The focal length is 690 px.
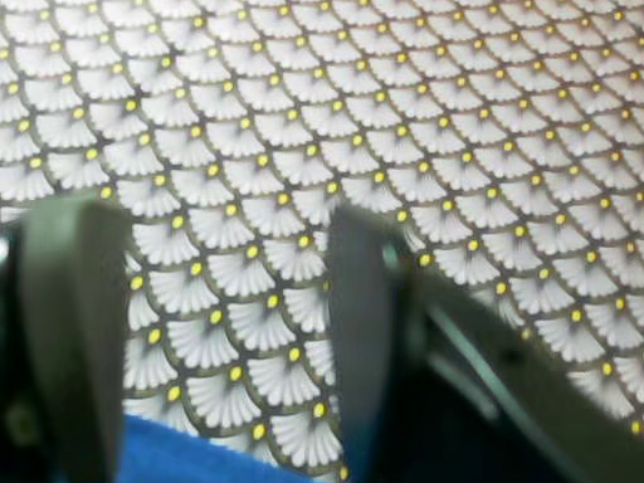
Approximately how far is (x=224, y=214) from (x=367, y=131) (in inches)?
3.96

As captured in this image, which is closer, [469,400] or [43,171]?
[469,400]

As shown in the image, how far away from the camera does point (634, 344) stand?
346 millimetres

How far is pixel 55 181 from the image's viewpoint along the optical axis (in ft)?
1.021

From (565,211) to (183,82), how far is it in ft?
0.695

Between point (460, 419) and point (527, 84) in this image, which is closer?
point (460, 419)

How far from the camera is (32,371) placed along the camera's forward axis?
82mm

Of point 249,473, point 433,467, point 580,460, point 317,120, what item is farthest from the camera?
point 317,120

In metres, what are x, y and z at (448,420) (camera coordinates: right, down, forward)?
(0.015, 0.022, 0.085)

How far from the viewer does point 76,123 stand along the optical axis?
334 millimetres

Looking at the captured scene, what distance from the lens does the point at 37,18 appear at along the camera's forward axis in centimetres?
36.8

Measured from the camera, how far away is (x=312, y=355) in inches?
11.68

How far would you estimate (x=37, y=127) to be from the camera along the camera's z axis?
327mm

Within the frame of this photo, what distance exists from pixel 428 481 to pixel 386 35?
1.227ft

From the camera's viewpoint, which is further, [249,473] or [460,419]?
[249,473]

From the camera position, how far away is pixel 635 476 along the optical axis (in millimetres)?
66

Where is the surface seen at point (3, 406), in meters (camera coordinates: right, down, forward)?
(-0.042, 0.021, 0.084)

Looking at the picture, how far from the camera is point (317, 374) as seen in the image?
293 mm

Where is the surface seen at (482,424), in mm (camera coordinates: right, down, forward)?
(17, 20, 78)

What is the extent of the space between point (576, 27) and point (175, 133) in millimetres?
286

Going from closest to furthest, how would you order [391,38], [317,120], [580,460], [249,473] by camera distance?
1. [580,460]
2. [249,473]
3. [317,120]
4. [391,38]

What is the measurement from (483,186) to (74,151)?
21.0cm

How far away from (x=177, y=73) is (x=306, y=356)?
173 mm
